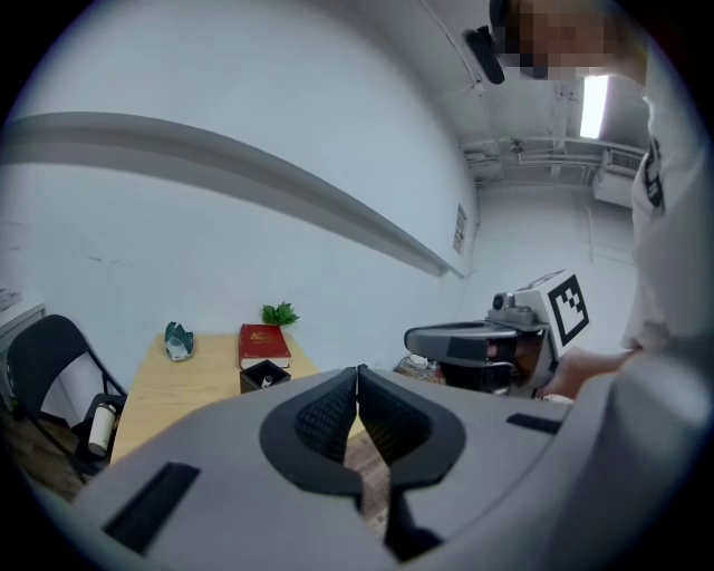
What distance separates the surface at <469, 233> from the camera (centimeters)? Round it. Just the number.
Answer:
211
Which is closest to the camera between the surface at <462, 301> and the surface at <271, 231>?
Answer:
surface at <271, 231>
How far do you reckon the surface at <464, 298> is from the surface at <420, 284> (centimeters)? Round it. Just the number.
Answer:
112
Camera distance of the surface at <250, 247> (centimeters)? Round it. Just the number.
Answer:
66
Depth of the surface at <464, 298> from the viewer (centimeters)? Round it. Just the number.
Answer:
228
Checking: how far is the surface at <434, 148> from my camera right now (centimeters)? Round it. Just the number.
Answer:
121
In this image, is the surface at <420, 284> over 200 cm away from the camera? Answer yes or no.
Answer:
No
